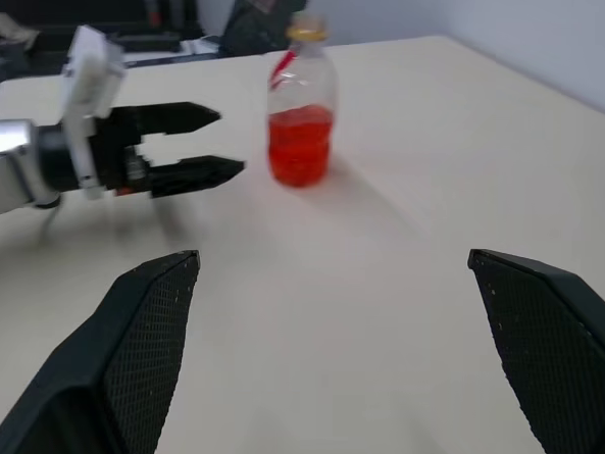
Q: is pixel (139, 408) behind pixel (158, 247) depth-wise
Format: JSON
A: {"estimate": false}
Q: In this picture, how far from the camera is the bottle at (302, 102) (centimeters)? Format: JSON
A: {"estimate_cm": 35.7}
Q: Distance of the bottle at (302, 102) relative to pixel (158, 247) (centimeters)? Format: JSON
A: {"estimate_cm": 17.7}
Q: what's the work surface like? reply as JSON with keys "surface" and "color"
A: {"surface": "smooth flat tabletop", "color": "off-white"}
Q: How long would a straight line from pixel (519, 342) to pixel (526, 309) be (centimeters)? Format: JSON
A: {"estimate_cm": 0.8}
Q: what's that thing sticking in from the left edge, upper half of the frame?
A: It's another robot arm's gripper, with two black fingers and a white and grey body.
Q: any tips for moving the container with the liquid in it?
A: Grip it gently around the middle and keep it upright so the liquid doesn't slosh or tip it over.
